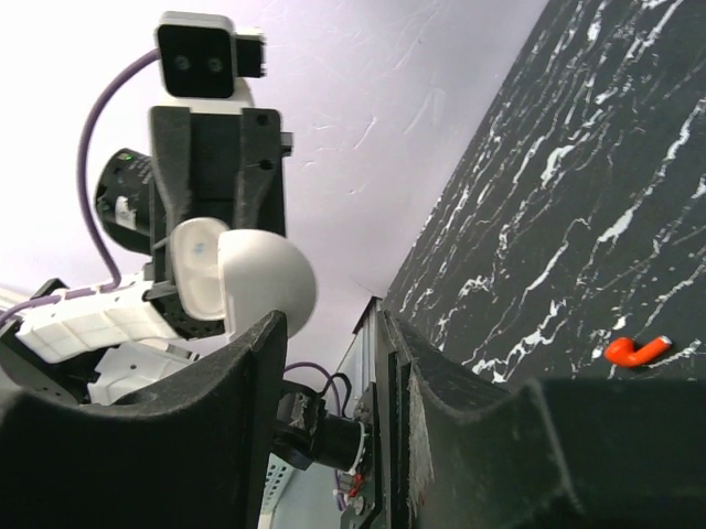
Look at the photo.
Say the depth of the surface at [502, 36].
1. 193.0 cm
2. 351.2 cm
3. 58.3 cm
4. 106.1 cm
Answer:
3
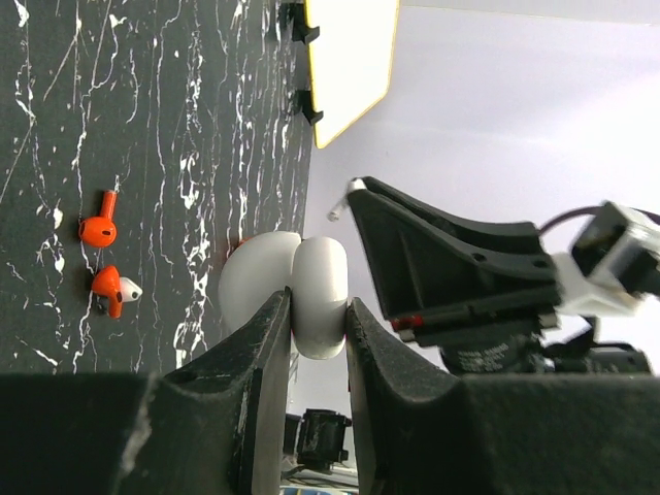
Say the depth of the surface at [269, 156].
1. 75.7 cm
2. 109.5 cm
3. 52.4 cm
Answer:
3
